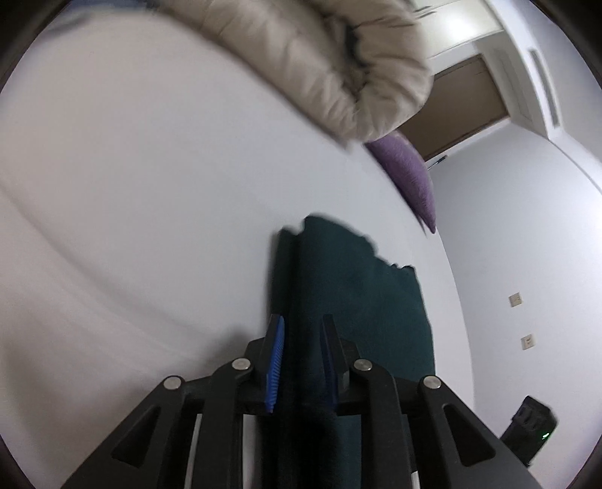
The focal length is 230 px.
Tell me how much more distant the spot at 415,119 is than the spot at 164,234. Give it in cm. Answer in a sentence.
The range offset of the spot at 415,119 beyond the spot at 164,234 is 219.9 cm.
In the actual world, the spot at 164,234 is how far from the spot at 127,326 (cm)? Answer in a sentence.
The real-world distance between the spot at 164,234 and the spot at 127,326 is approximately 6.2 cm.
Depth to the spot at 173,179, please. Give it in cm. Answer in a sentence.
The spot at 173,179 lies at roughly 14.6 cm from the camera.
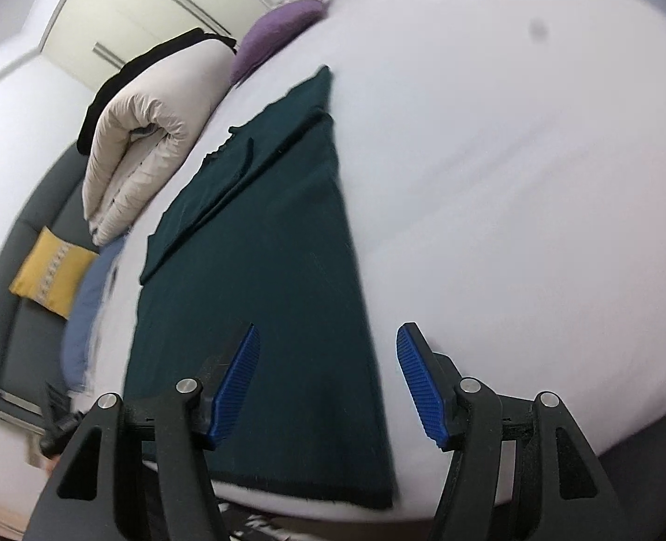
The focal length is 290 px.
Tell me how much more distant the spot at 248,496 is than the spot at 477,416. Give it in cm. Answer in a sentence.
The range offset of the spot at 248,496 beyond the spot at 477,416 is 6.4 cm.
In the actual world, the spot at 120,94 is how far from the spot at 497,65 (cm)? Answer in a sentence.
The real-world distance between the spot at 120,94 and the spot at 497,65 is approximately 115.4 cm.
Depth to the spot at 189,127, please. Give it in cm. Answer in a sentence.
The spot at 189,127 lies at roughly 81.8 cm from the camera.
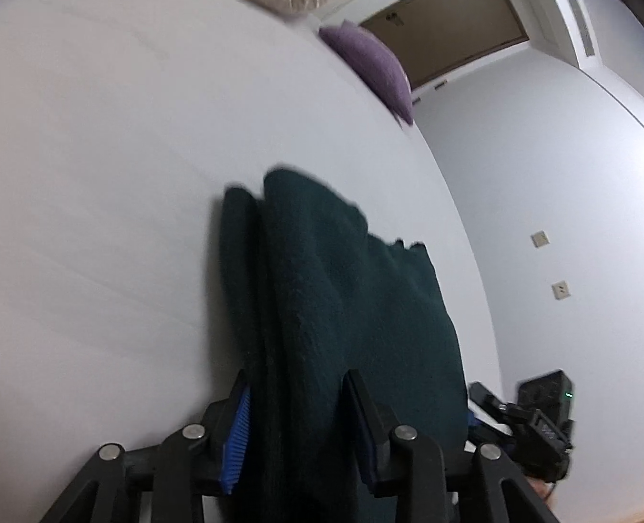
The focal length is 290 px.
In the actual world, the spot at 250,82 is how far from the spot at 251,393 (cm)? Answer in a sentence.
The real-world distance between the spot at 250,82 and the spot at 251,393 is approximately 27.8 cm.
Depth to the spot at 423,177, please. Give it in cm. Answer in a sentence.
The spot at 423,177 lies at roughly 72.5 cm from the camera.
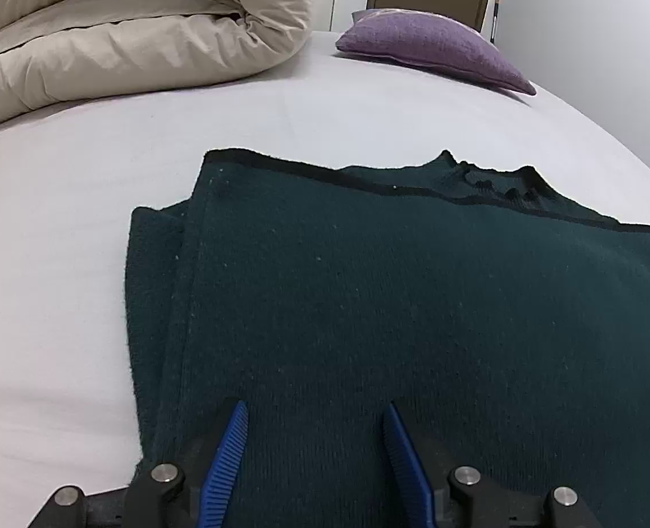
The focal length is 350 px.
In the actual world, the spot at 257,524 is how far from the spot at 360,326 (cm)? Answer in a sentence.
The real-world distance between the spot at 257,524 and the spot at 360,326 is approximately 8.9 cm.
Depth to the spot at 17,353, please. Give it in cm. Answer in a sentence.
The spot at 17,353 lies at roughly 12.5 cm from the camera.
